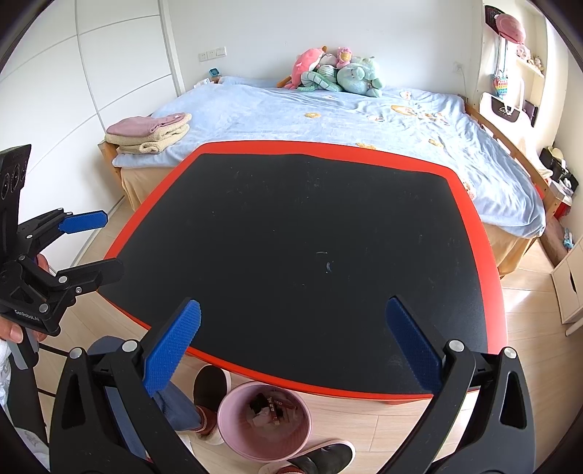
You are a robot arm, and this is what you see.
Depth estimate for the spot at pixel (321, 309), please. 26.4 cm
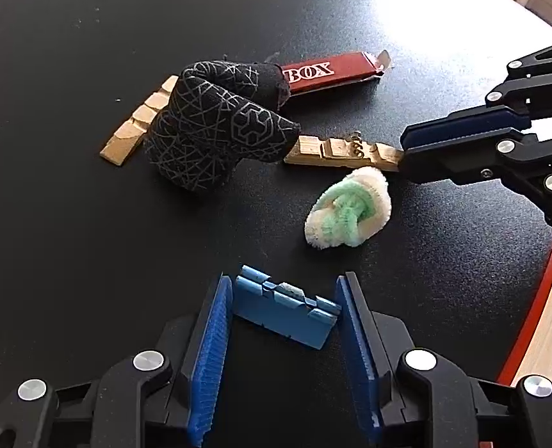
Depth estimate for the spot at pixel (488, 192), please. 17.6 cm
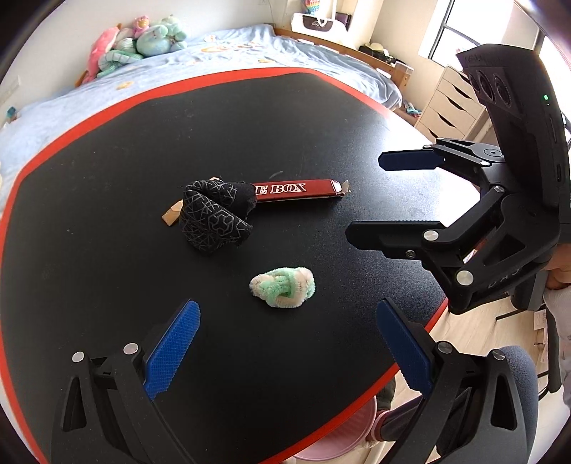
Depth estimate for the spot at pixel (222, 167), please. 18.9 cm
